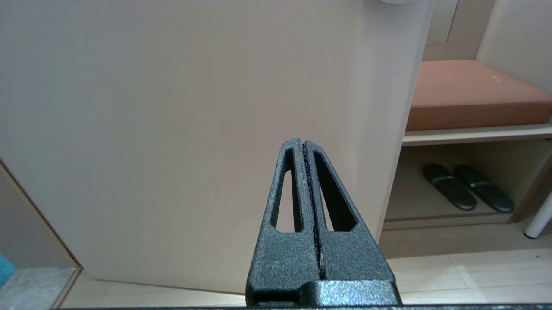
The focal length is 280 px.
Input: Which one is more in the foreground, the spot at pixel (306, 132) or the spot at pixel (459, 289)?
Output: The spot at pixel (306, 132)
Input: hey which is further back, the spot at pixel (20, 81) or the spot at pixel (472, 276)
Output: The spot at pixel (472, 276)
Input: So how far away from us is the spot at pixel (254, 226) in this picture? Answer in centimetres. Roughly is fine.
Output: 69 cm
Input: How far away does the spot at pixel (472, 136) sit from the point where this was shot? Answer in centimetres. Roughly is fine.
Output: 85 cm
